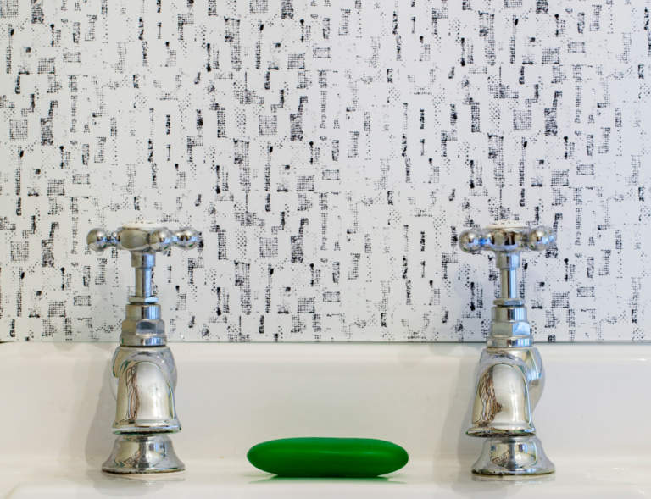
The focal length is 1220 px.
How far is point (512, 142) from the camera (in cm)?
74.6
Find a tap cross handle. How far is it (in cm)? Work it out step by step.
Location: (142, 238)
Edge pixels: (86, 239), (198, 238)
Apparent size = sqrt((198 - 86)^2 + (239 - 238)^2) = 112 px
Real size ≈ 6.2 cm
Depth = focal length * real size / apparent size = 1220 * 6.2 / 112 = 67.5 cm
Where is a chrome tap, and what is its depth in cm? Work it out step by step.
Location: (508, 362)
Edge pixels: (506, 224), (509, 474)
Apparent size = sqrt((509 - 506)^2 + (474 - 224)^2) = 250 px
Real size ≈ 13.4 cm
Depth = focal length * real size / apparent size = 1220 * 13.4 / 250 = 65.4 cm
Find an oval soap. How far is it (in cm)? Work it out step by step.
Location: (328, 457)
Edge pixels: (247, 456), (408, 457)
Apparent size = sqrt((408 - 247)^2 + (457 - 456)^2) = 161 px
Real size ≈ 8.5 cm
Depth = focal length * real size / apparent size = 1220 * 8.5 / 161 = 64.4 cm
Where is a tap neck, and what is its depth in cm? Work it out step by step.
Location: (509, 307)
Edge pixels: (507, 252), (510, 347)
Apparent size = sqrt((510 - 507)^2 + (347 - 252)^2) = 95 px
Real size ≈ 5.3 cm
Depth = focal length * real size / apparent size = 1220 * 5.3 / 95 = 68.1 cm
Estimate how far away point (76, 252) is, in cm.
75.0
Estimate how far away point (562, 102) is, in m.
0.75
